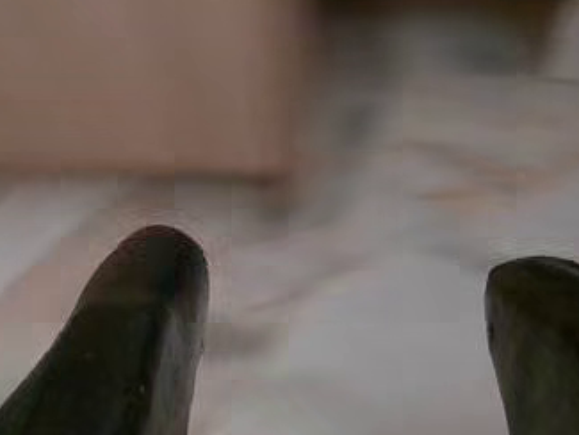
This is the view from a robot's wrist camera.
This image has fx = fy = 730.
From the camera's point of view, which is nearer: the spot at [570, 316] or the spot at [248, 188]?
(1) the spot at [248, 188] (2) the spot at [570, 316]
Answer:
(2)
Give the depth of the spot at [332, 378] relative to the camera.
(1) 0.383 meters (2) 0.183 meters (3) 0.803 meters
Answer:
(3)
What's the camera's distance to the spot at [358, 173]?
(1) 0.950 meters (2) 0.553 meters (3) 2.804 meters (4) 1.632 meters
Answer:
(1)
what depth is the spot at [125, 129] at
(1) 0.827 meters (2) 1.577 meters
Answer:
(1)
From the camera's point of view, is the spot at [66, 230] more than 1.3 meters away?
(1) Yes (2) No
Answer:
(2)
